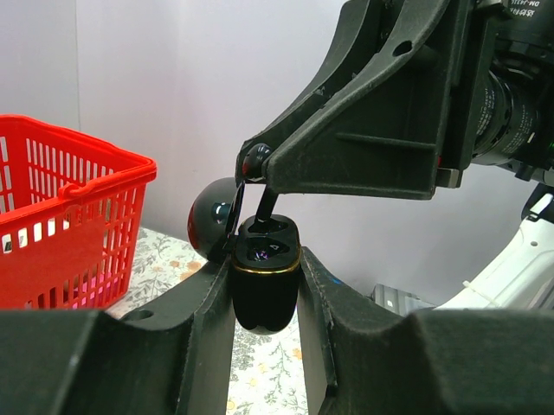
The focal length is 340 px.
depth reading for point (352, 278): 72.8 centimeters
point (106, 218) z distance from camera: 45.3 centimeters
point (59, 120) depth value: 73.2 centimeters
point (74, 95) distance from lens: 74.7 centimeters
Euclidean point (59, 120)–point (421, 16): 79.8 centimeters
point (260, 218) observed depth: 13.2 centimeters
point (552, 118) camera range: 22.7 centimeters
